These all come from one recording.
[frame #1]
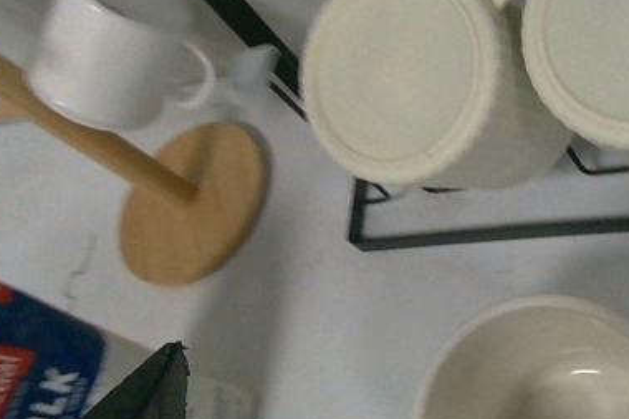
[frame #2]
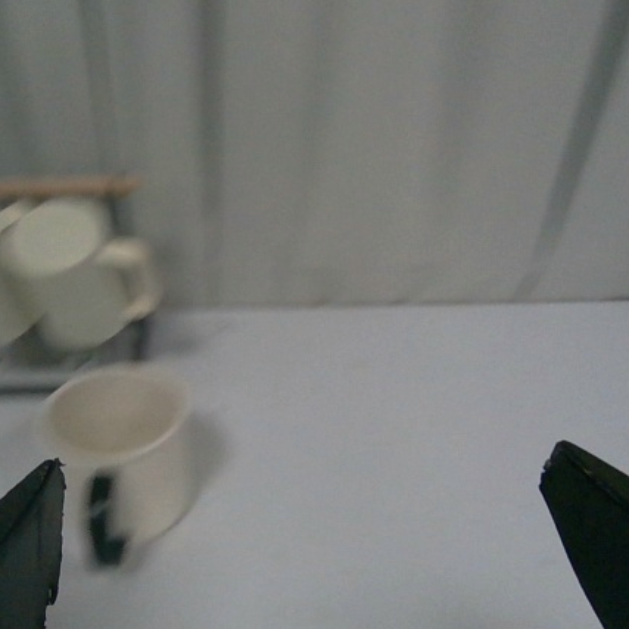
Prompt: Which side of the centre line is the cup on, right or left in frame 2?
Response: left

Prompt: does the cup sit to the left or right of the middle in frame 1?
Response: right

